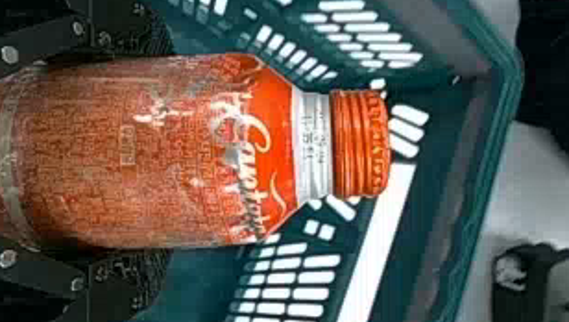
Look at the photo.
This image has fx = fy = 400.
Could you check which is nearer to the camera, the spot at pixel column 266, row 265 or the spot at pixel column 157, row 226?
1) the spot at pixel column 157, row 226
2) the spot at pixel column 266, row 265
1)
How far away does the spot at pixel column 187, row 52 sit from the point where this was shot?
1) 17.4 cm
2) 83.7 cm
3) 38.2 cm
3)
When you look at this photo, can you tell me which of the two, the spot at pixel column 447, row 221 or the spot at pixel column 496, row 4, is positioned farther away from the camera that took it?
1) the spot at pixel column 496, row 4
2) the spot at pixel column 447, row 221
1)
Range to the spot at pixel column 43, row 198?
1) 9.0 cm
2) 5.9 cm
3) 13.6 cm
3)
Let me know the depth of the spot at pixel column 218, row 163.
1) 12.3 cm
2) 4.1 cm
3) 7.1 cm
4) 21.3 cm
1)
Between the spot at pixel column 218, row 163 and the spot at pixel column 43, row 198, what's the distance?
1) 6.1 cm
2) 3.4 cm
1)
